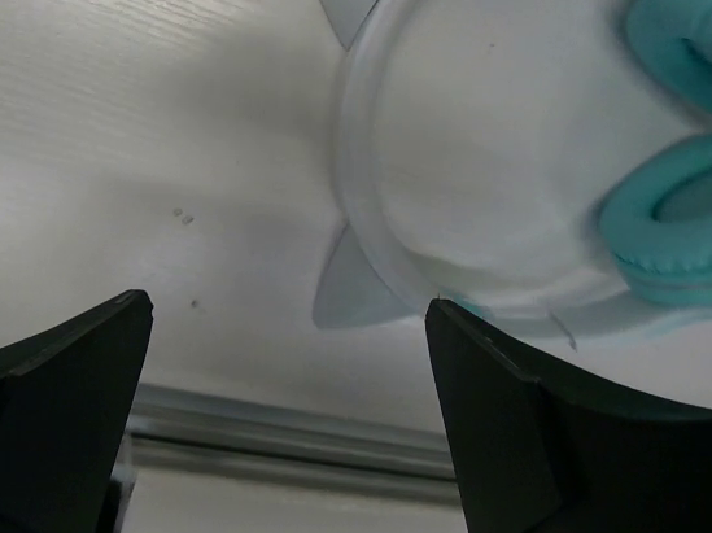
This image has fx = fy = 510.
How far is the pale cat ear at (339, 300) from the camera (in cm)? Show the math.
True span ≈ 3.6 cm
Endpoints: (313, 320), (376, 273)
Span in pixels = √((376 − 313)² + (320 − 273)²) = 79 px
Depth = focal length × true span ÷ span in pixels = 510 × 3.6 ÷ 79 = 23.2 cm
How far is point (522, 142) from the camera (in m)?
0.220
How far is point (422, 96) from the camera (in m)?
0.206
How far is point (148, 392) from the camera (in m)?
0.235
